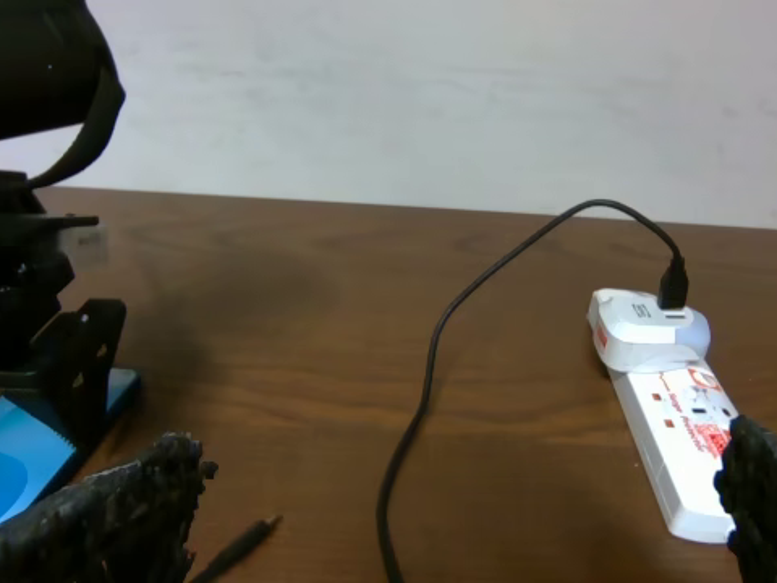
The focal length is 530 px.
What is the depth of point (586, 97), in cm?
55.4
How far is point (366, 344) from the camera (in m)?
0.38
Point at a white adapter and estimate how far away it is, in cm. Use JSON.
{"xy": [651, 340], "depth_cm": 34.0}
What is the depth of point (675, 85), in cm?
54.6
